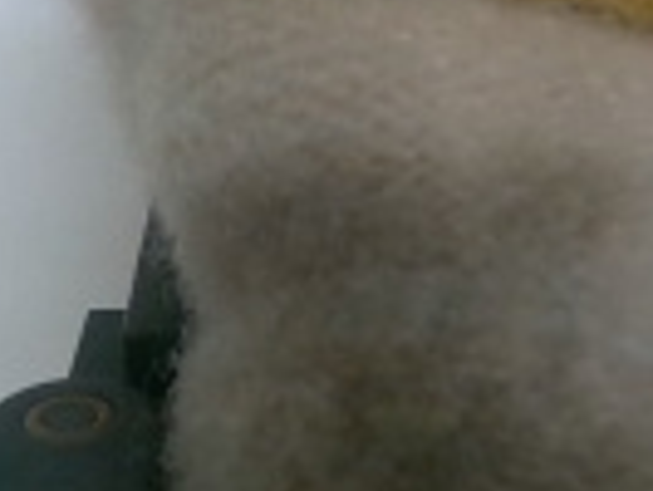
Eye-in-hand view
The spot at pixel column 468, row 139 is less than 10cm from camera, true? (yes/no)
Yes.
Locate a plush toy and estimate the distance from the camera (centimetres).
column 473, row 297, 6.5cm
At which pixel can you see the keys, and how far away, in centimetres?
I can't find the keys in this picture.
